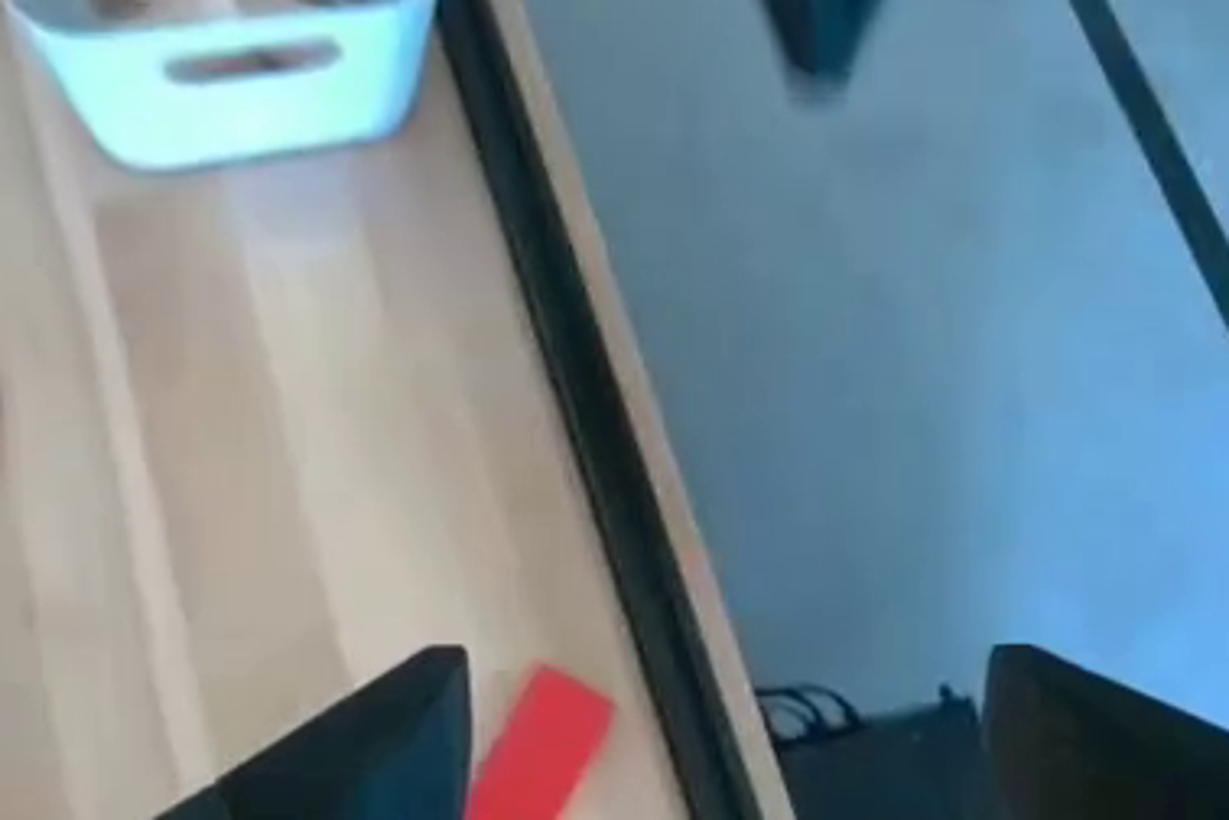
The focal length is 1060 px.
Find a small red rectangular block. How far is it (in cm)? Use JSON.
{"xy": [554, 733], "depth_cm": 36.8}
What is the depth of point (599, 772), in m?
0.370
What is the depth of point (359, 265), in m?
0.403
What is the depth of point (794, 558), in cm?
129.8
